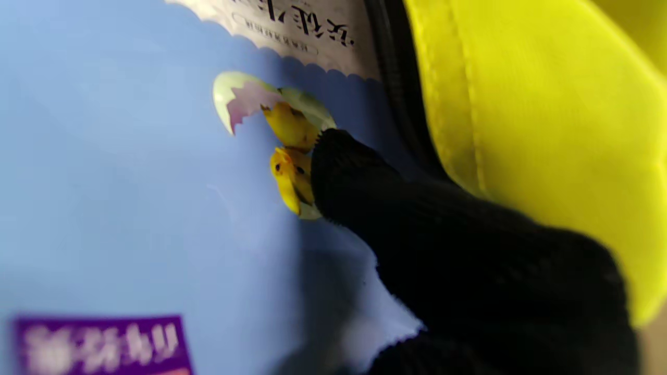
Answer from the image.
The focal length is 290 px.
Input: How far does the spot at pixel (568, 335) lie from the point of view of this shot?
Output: ~4.8 cm.
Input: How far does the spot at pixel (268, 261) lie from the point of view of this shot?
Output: ~9.9 cm.
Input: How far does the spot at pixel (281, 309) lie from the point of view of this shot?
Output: ~9.7 cm.
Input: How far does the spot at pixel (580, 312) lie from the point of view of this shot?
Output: ~4.8 cm.
